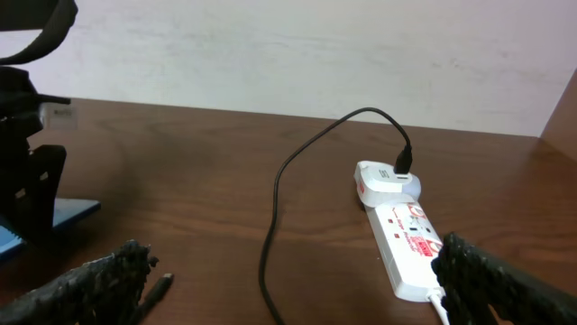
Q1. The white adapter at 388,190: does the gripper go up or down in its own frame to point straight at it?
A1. down

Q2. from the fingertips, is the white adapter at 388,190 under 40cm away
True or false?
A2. true

